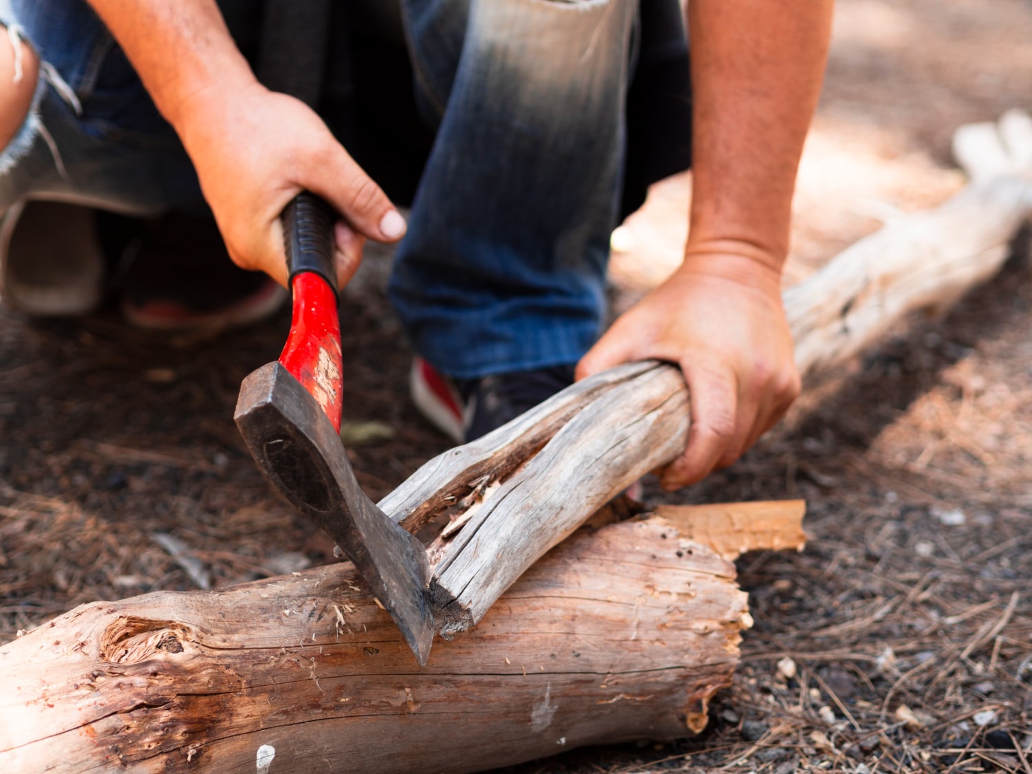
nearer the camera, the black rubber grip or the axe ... The axe
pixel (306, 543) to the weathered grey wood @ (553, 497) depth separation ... 18.0 centimeters
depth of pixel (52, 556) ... 77.5 centimeters
